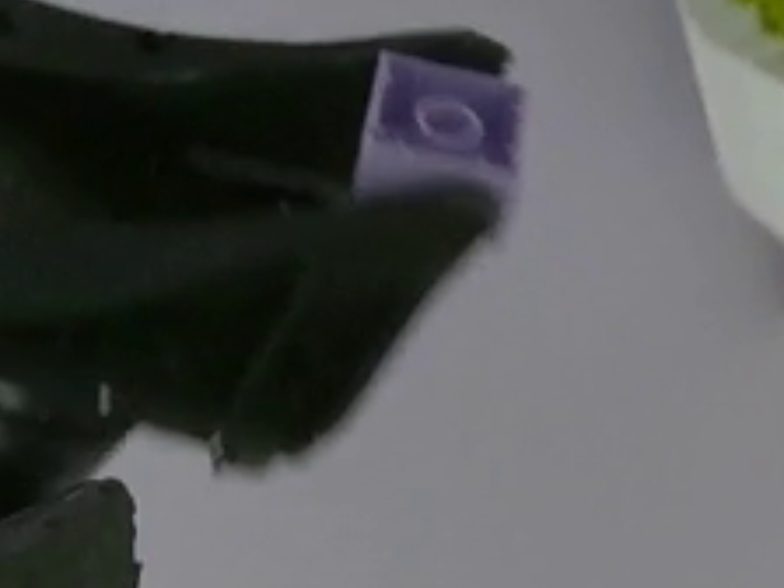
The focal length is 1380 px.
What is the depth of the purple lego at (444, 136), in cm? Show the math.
True size ≈ 3.1 cm
Endpoints: (369, 121), (516, 151)
Size in pixels = sqrt((516 - 369)^2 + (151 - 121)^2) = 150 px
Depth = focal length * true size / size in pixels = 1380 * 3.1 / 150 = 28.5 cm
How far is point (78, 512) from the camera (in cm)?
13.5
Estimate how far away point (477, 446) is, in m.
0.839
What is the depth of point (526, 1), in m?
0.732
